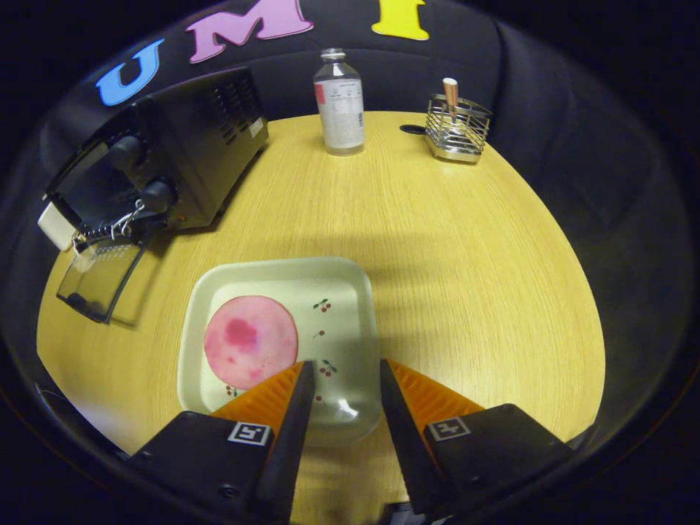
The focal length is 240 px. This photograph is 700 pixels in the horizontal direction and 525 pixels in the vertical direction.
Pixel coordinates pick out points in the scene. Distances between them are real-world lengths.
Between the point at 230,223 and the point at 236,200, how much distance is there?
4.7 cm

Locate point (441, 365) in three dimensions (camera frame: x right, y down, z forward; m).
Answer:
(0.065, 0.082, 0.144)

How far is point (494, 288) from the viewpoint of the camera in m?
0.175

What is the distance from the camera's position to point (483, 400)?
0.124 metres

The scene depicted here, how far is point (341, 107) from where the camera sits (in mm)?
244

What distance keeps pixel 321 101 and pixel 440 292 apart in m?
0.294

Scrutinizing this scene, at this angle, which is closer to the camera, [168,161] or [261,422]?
[261,422]

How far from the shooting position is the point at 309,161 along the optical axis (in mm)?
294

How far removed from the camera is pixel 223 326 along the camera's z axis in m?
0.167

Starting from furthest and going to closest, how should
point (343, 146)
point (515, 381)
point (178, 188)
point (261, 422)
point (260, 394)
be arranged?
point (343, 146), point (178, 188), point (515, 381), point (260, 394), point (261, 422)

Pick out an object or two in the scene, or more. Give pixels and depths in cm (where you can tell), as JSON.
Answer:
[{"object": "wire basket", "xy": [457, 128]}, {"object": "label", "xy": [340, 101], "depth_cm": 23.6}, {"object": "black toaster oven", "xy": [173, 157], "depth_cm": 14.8}, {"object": "pale square plate", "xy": [348, 305], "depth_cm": 17.6}]

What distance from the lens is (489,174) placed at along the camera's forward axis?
0.896ft

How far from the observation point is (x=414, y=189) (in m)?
0.248

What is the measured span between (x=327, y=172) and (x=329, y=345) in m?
0.226

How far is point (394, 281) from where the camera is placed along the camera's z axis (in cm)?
18.5

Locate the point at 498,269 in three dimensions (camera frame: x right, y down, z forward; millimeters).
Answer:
(133, 6, 185)

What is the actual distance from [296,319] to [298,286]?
32 mm

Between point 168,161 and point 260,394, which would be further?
point 168,161
